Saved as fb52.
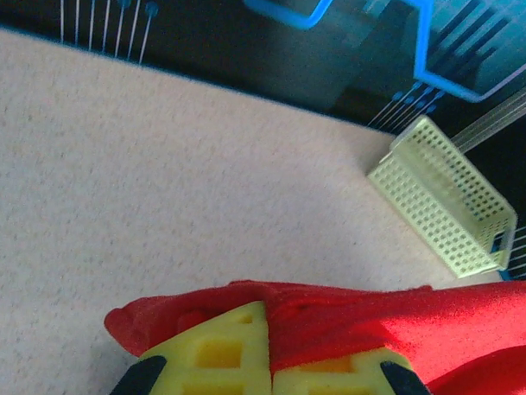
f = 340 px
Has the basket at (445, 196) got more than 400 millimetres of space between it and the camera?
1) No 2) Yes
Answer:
2
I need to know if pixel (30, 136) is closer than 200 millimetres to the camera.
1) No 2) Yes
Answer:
1
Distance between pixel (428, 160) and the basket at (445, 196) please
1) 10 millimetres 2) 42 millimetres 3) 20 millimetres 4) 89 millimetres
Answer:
4
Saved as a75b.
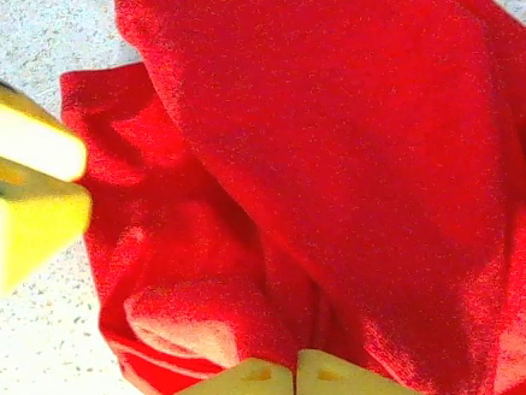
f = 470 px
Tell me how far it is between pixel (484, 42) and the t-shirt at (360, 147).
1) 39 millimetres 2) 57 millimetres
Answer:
2
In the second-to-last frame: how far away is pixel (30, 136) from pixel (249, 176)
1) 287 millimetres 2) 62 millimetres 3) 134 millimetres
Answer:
1
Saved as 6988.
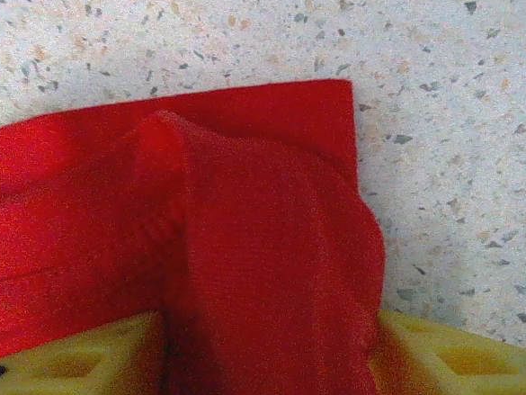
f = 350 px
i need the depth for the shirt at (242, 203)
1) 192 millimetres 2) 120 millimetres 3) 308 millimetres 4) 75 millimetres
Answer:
4
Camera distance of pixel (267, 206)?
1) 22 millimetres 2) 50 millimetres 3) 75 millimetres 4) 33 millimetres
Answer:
3
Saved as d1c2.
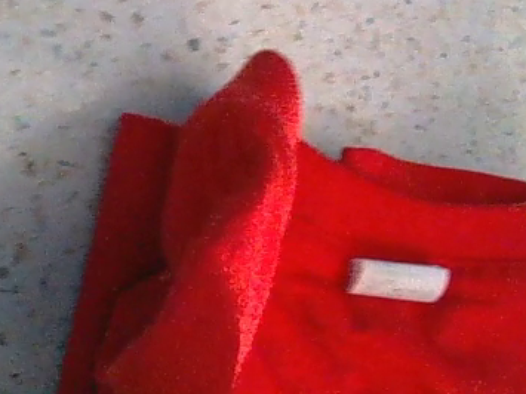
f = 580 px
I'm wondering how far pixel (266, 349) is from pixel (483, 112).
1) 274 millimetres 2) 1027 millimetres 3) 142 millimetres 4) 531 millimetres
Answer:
3
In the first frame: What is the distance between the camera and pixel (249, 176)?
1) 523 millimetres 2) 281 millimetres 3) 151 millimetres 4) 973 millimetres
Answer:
1
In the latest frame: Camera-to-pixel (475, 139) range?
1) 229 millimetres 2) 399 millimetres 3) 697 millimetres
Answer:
1
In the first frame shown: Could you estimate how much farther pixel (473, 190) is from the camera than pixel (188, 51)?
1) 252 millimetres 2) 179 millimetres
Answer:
2
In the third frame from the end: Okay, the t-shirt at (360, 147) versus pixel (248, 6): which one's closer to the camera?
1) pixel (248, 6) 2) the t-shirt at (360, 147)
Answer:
2
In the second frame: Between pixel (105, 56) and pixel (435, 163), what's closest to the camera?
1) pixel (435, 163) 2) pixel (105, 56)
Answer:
1
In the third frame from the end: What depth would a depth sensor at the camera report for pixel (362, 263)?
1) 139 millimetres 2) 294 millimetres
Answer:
1
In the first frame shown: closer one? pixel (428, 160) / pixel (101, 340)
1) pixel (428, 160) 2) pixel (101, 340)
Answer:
2
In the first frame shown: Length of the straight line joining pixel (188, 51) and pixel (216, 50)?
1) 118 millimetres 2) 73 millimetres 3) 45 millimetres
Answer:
3
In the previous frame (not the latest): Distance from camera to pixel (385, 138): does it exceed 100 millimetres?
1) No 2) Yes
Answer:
1
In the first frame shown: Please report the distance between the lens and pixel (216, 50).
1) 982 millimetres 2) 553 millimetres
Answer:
2
